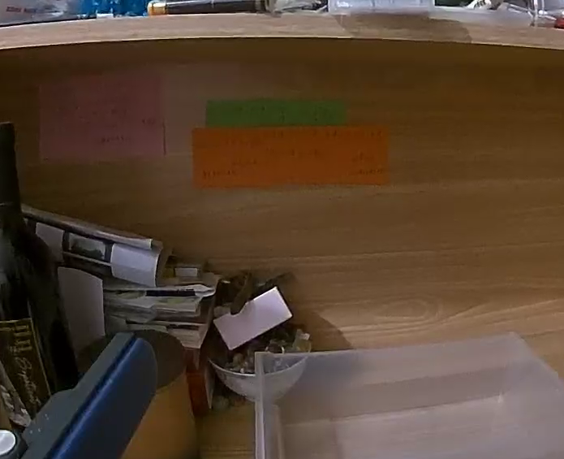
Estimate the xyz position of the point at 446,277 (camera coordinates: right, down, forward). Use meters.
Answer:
(0.187, 0.056, 0.548)

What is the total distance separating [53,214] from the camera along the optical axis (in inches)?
15.35

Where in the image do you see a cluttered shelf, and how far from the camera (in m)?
[316, 36], 0.280 m

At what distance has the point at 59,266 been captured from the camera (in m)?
0.396

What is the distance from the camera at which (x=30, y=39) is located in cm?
26.9

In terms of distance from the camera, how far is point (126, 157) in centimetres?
50.0

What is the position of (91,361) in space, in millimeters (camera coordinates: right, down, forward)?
(-146, 99, 351)

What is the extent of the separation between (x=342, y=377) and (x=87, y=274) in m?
0.242

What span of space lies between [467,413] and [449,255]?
18.4cm

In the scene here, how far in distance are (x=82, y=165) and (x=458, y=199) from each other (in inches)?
16.11

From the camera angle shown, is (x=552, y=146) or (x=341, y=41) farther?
(x=552, y=146)

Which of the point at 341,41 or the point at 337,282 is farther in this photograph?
the point at 337,282

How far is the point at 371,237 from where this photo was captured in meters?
0.533

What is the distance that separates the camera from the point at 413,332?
0.562m

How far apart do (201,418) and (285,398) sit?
0.089 metres

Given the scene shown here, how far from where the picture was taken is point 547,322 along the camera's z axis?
0.568 metres

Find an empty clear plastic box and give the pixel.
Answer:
(413,426)

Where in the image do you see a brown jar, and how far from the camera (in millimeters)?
[157, 435], 344 millimeters

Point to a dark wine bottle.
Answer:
(11, 288)

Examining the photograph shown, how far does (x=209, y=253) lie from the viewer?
52.9 cm

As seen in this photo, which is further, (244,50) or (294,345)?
(294,345)
